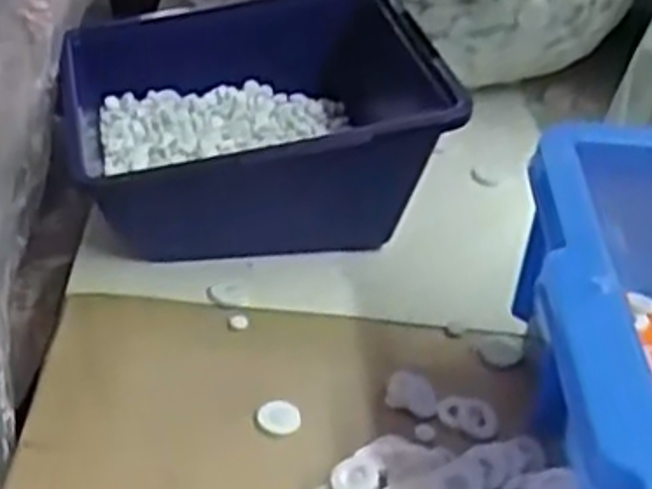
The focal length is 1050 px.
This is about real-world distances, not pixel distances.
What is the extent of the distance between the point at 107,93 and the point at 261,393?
196mm

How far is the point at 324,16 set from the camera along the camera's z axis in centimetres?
53.2

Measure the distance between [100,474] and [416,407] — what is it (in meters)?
0.12

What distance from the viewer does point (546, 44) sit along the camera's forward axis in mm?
551

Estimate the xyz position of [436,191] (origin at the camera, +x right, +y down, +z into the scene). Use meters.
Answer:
(0.054, -0.026, 0.525)

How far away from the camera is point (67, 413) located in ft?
1.24

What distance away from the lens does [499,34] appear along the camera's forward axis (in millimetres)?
544

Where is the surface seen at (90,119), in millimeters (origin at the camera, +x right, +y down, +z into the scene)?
(-115, -61, 506)

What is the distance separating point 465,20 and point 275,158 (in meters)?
0.17

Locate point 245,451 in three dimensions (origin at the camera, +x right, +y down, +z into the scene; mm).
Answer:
(-29, 75, 378)

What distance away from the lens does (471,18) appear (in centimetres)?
53.9

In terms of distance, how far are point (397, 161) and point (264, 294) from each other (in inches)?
3.12

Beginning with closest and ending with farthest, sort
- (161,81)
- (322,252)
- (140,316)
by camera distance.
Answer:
1. (140,316)
2. (322,252)
3. (161,81)

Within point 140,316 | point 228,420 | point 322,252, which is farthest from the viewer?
point 322,252

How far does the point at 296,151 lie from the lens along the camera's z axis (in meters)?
0.42

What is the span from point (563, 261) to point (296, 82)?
0.25 m

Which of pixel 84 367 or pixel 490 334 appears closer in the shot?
pixel 84 367

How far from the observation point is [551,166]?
36.8 centimetres

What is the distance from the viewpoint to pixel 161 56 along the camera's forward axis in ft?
1.71

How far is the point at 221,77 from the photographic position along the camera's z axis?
532 mm

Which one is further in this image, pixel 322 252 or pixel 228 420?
pixel 322 252

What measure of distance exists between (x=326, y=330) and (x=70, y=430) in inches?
4.49
